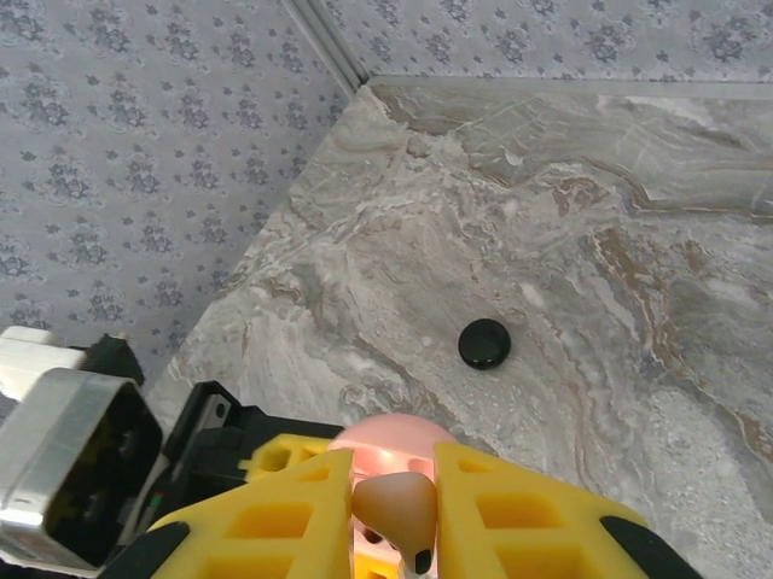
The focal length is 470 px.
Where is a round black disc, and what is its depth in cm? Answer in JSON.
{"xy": [484, 344], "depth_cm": 42.9}
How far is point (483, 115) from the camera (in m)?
0.595
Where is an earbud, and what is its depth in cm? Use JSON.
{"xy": [399, 513], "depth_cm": 8.2}
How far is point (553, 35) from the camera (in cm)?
50.1
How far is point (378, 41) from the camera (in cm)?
67.8
